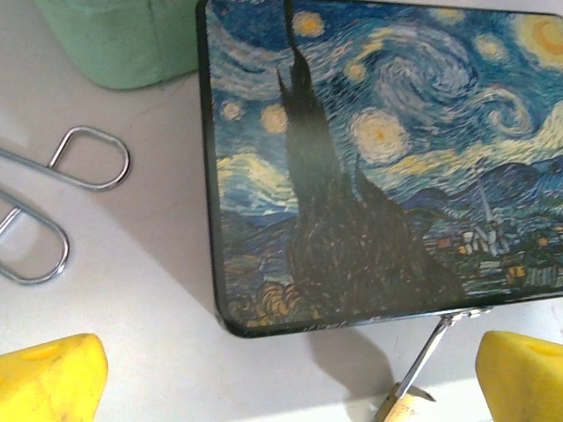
Any idea how far the Starry-Night box at pixel (378, 159) is from pixel (383, 164), in centimeters?
0.3
What's the range from the camera to the padlock at pixel (403, 410), in centimeters?
21.3
Which one is farther, camera-wise: the Starry-Night box at pixel (378, 159) or pixel (480, 322)?
pixel (480, 322)
Guess how far pixel (236, 207) is from the lens. Give it in centimeters.
16.4
How much distance separates the camera from pixel (34, 251), in centimeters?
22.3
Is pixel (383, 164) nearer to the point the photo was taken from than pixel (335, 341)? Reply YES or NO.
YES
Let me know the depth of pixel (182, 358). Give it in centimeters.
22.0
Tell me the distance from the viewpoint to pixel (217, 277). Give it in centimeters.
15.3
